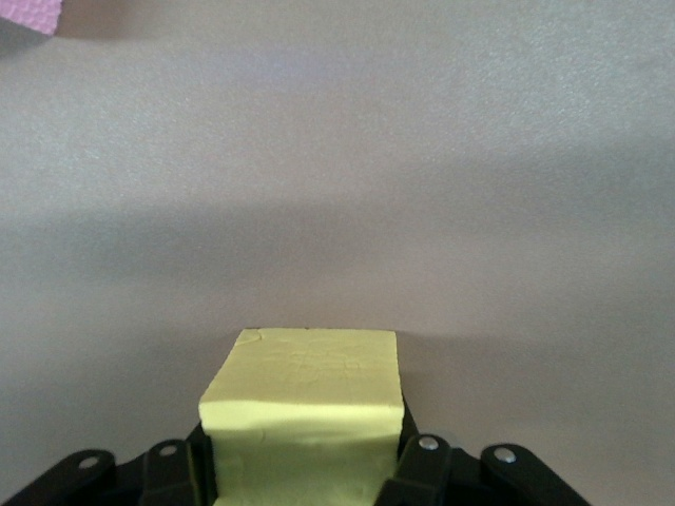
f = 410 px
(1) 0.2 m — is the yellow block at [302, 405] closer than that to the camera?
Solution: Yes
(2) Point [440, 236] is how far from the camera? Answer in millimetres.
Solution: 159 mm.
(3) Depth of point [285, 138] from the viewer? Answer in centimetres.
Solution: Around 15.5 cm.
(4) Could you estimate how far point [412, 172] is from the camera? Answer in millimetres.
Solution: I'd say 154 mm.
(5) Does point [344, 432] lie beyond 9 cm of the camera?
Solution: Yes
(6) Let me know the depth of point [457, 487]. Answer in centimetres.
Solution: Roughly 10.2 cm from the viewpoint.
